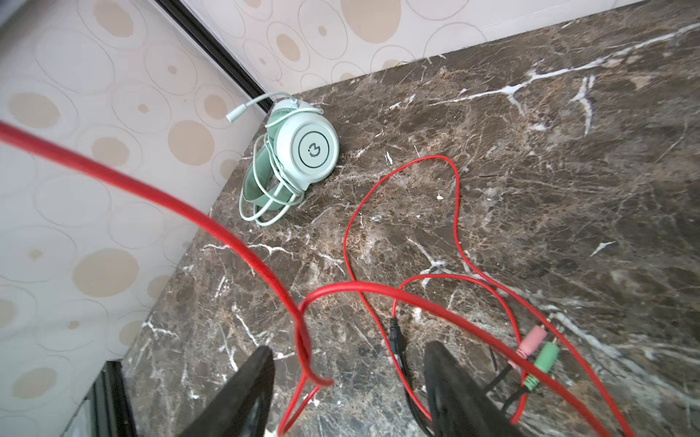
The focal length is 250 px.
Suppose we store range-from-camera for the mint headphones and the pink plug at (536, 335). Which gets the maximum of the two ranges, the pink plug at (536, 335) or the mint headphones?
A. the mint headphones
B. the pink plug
A

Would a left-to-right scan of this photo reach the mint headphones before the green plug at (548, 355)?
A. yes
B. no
A

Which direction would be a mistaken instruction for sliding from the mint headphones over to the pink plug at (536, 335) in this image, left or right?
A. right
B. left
B

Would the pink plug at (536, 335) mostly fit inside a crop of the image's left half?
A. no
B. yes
A

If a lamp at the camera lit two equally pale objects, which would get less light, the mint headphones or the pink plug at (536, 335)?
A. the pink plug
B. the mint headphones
B

